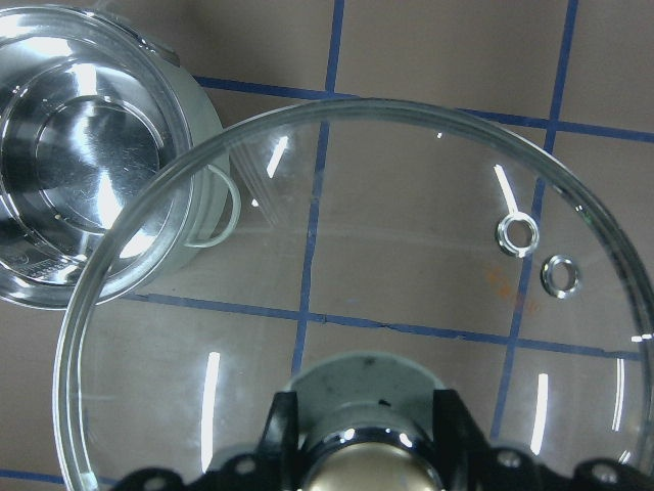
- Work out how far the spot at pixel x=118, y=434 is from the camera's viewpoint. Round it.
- roughly 22 inches
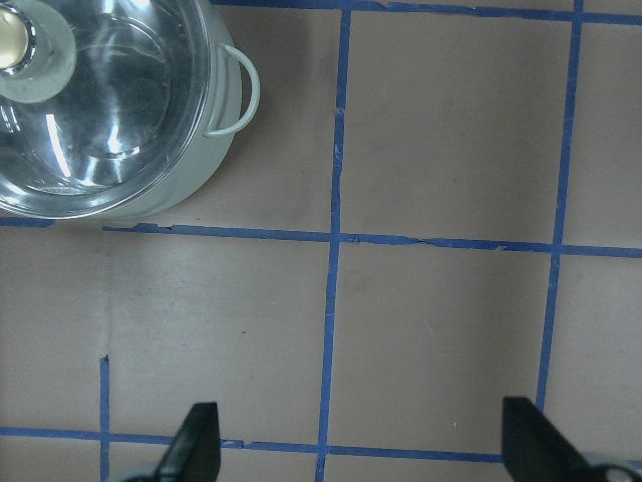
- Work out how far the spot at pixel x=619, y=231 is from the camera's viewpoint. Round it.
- roughly 19 inches
